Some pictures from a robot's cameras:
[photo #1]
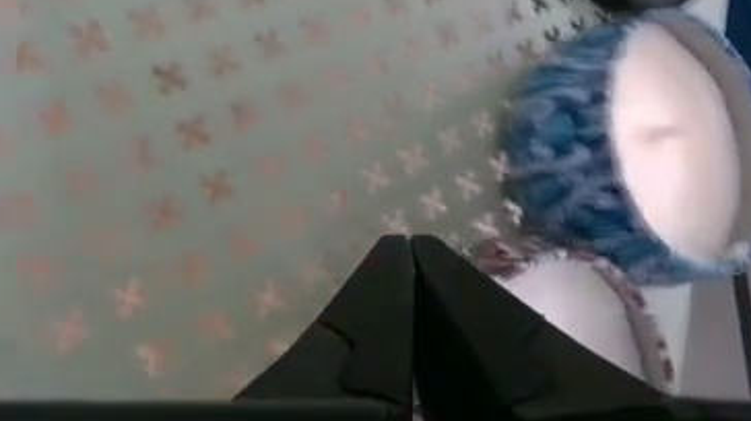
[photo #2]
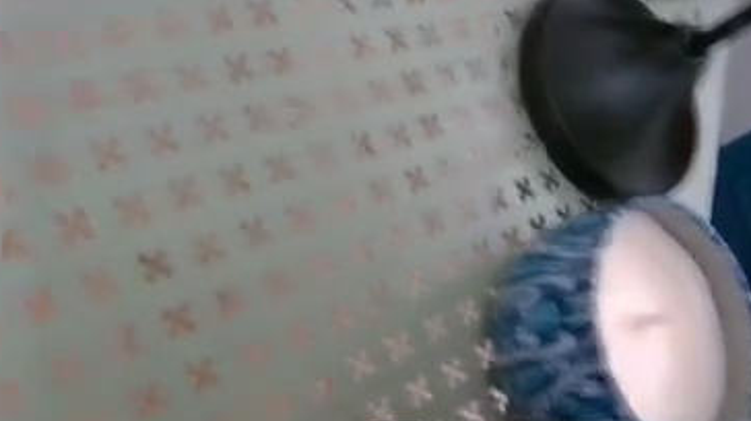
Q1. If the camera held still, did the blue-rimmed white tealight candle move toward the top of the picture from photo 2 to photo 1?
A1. Yes.

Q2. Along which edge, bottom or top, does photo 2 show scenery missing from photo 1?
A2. Top.

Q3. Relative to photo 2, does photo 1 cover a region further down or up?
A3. Down.

